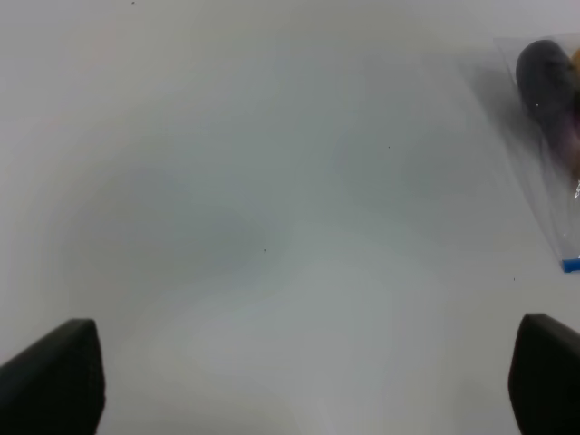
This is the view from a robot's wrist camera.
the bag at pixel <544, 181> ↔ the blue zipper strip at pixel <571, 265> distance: 2.6 inches.
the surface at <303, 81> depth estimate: 17.4 inches.
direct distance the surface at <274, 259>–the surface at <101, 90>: 7.9 inches.
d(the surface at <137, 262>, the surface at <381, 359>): 6.6 inches.
